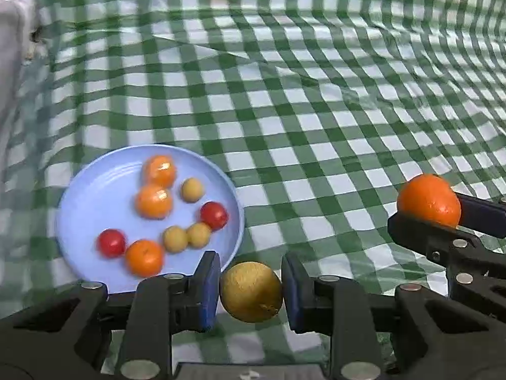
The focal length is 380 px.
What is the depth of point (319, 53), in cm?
67.4
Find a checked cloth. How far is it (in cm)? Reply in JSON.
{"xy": [313, 85], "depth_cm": 60.8}
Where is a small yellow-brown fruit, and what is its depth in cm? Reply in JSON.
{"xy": [250, 292], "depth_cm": 12.5}
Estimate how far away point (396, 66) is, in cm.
68.4
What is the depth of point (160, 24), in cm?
65.4
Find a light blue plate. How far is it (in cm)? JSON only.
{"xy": [84, 201], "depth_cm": 38.9}
